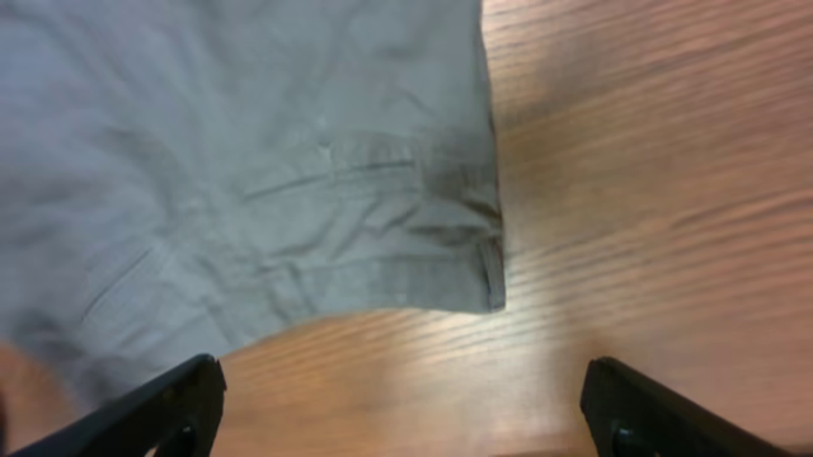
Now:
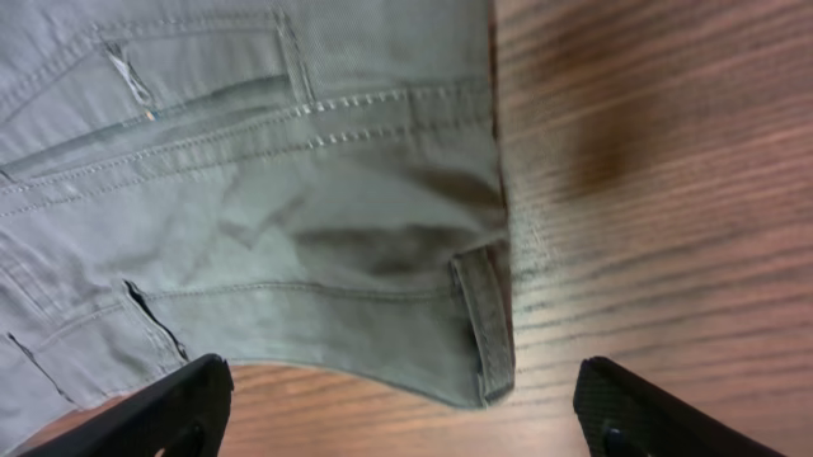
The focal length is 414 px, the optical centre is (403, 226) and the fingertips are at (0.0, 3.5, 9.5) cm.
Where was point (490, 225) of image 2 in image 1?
[494, 226]
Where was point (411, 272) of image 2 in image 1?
[459, 244]
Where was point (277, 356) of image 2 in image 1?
[374, 304]
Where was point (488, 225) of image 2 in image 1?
[493, 226]
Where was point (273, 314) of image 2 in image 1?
[380, 276]
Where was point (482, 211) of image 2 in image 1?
[491, 219]
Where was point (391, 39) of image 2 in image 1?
[458, 149]
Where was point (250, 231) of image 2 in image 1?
[378, 229]
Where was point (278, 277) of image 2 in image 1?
[389, 253]
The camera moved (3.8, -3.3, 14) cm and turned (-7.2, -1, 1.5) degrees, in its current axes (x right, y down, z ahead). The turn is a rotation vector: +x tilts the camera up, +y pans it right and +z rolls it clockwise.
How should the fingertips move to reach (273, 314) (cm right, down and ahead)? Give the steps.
In image 1: (380, 276)
Lens distortion: small
Corrected for the turn = (380, 276) rotated by (7.2, 1, -1.5) degrees = (388, 224)
Shift in x = 388 - 273 = 115 px
Pixels from centre = 388 - 403 = -15 px
Depth = (focal length · move right - pixels from centre · move ahead) / shift = (414 · 3.8 - (-15) · 14) / 115 = (1573.2 - (-210)) / 115 = 1783.2 / 115 = 15.5 cm
Right of the camera = (x - centre x) · depth / focal length = (273 - 403) · 15.5 / 414 = -4.9 cm
Down from the camera = (y - centre y) · depth / focal length = (314 - 226) · 15.5 / 414 = 3.3 cm
From the fingertips = (right, down, depth) - fingertips = (-4.9, 3.3, 15.5) - (0.0, 3.5, 9.5) = (-4.9, -0.2, 6.0) cm
Between the fingers? no
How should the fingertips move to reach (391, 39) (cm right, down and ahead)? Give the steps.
In image 1: (458, 149)
Lens distortion: small
Corrected for the turn = (458, 149) rotated by (7.2, 1, -1.5) degrees = (464, 92)
Shift in x = 464 - 391 = 73 px
Pixels from centre = 464 - 403 = 61 px
Depth = (focal length · move right - pixels from centre · move ahead) / shift = (414 · 3.8 - 61 · 14) / 73 = (1573.2 - 854) / 73 = 719.2 / 73 = 9.9 cm
Right of the camera = (x - centre x) · depth / focal length = (391 - 403) · 9.9 / 414 = -0.3 cm
Down from the camera = (y - centre y) · depth / focal length = (39 - 226) · 9.9 / 414 = -4.5 cm
From the fingertips = (right, down, depth) - fingertips = (-0.3, -4.5, 9.9) - (0.0, 3.5, 9.5) = (-0.3, -8.0, 0.4) cm
Between the fingers? no
